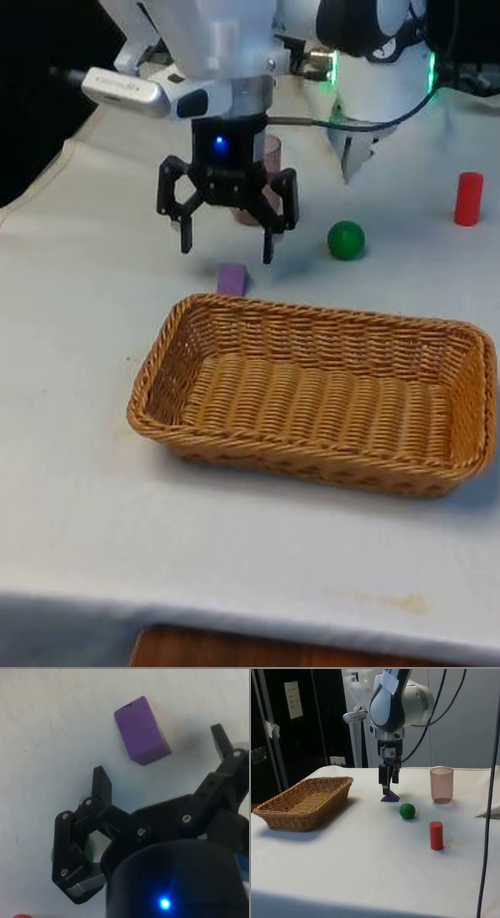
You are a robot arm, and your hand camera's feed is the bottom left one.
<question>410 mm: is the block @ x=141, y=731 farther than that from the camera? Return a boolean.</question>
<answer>False</answer>
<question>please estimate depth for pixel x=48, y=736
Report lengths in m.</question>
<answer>Looks like 0.269 m.</answer>
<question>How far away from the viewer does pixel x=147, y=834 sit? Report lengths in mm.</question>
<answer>Maybe 136 mm.</answer>
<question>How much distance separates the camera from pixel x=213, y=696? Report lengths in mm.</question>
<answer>Around 254 mm.</answer>
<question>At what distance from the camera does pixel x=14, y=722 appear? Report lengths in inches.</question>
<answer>10.3 in, roughly.</answer>
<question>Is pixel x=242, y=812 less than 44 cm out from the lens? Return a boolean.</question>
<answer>True</answer>
